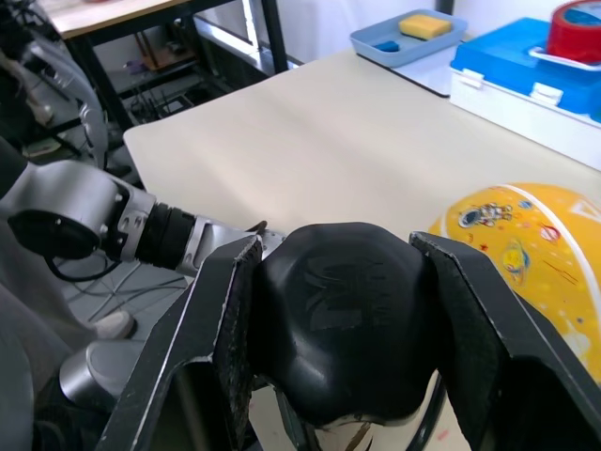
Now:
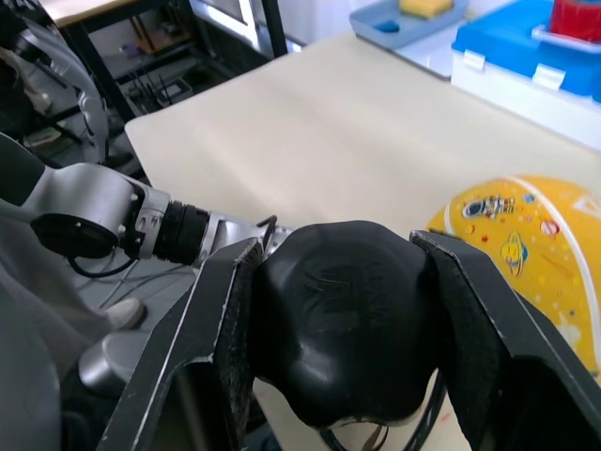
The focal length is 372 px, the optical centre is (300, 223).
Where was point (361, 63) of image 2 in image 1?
[360, 80]
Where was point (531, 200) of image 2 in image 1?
[527, 207]
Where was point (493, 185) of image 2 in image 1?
[488, 194]
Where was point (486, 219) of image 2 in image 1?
[484, 227]
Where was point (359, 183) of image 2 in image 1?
[356, 195]
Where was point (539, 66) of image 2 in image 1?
[536, 85]
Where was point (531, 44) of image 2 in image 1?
[528, 64]
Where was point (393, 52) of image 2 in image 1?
[392, 70]
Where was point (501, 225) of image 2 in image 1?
[500, 232]
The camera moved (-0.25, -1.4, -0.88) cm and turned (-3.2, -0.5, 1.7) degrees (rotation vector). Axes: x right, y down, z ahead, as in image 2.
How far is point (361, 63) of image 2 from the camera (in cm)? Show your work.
In image 1: (360, 80)
Lens distortion: small
Corrected for the turn = (360, 80) rotated by (3.2, 0.5, -1.7) degrees = (360, 54)
Shift in y = 54 - 63 = -9 px, too small to triangulate
Estimated depth ≈ 73.0 cm
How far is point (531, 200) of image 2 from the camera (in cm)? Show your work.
In image 1: (527, 207)
Lens distortion: small
Corrected for the turn = (527, 207) rotated by (3.2, 0.5, -1.7) degrees = (532, 179)
Shift in y = 179 - 200 = -21 px
Pixels from centre = 179 - 223 = -44 px
Depth = (focal length · move down - pixels from centre · move ahead) / shift = (372 · (-1.4) - (-44) · (-0.88)) / (-21) = (-520.8 - 38.72) / (-21) = -559.52 / (-21) = 26.6 cm
